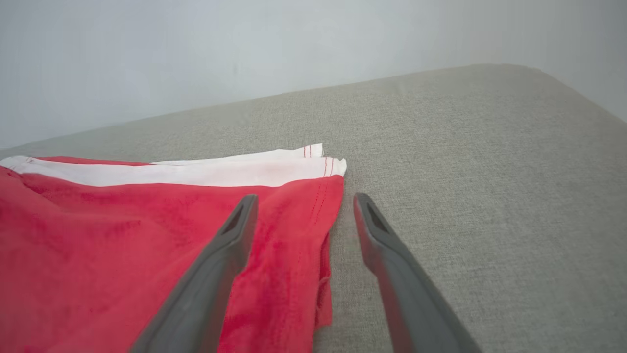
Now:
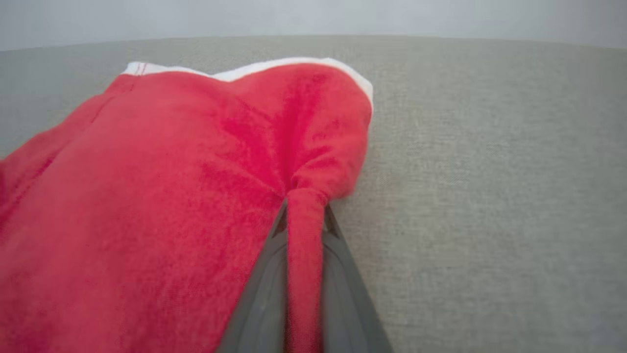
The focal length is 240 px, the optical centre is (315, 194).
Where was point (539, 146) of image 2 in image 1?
[370, 153]
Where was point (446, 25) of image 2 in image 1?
[363, 80]
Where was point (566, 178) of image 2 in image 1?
[381, 168]
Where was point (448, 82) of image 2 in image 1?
[327, 124]
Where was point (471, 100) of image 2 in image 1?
[338, 133]
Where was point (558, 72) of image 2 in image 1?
[400, 105]
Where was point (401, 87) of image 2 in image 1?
[297, 131]
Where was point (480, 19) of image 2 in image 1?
[386, 72]
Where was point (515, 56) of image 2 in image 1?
[376, 99]
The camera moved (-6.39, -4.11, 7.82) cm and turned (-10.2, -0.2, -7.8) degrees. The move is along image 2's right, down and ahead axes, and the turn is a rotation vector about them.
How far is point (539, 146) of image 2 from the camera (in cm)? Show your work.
Match in image 1: (370, 153)
Lens distortion: too large to triangulate
Depth ≈ 12.5 cm
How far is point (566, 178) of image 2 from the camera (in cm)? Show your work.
Match in image 1: (381, 168)
Lens distortion: too large to triangulate
Depth ≈ 11.3 cm
